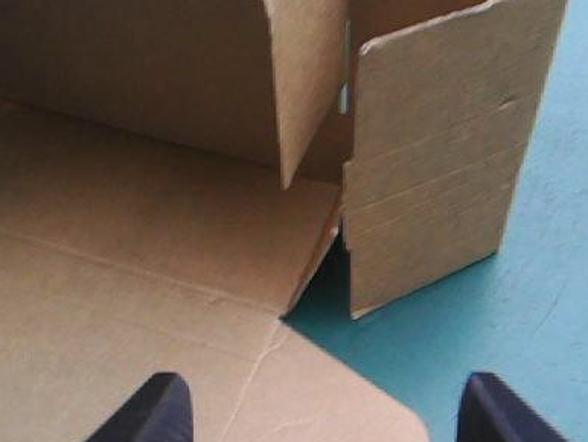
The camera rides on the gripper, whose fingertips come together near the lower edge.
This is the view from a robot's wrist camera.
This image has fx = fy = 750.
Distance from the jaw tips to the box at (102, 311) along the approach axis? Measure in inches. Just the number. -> 10.9
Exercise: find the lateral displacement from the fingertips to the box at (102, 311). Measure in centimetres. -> 12.0 left
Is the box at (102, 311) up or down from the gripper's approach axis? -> down
